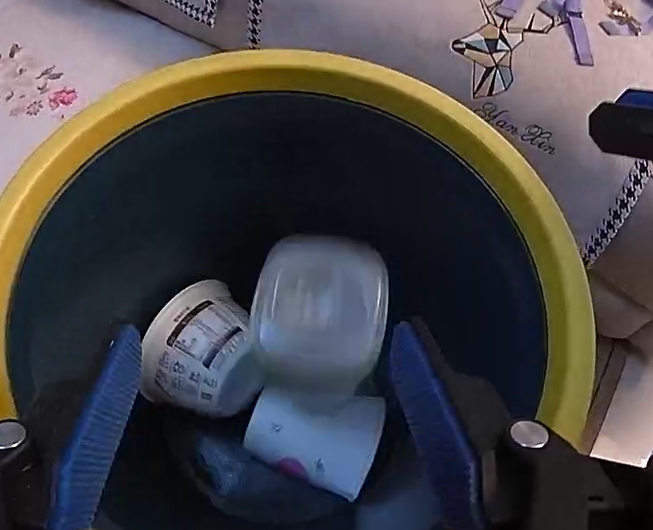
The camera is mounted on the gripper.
depth from camera for the spot at <165, 186>
Answer in cm. A rough figure will do. -> The spot at <165, 186> sits about 24 cm away.
Find the depth of the spot at <529, 202>. Answer in cm. A rough figure will do. -> Maybe 20 cm.
Next: the spot at <432, 257> or the spot at <259, 45>, which is closer to the camera? -> The closer one is the spot at <432, 257>.
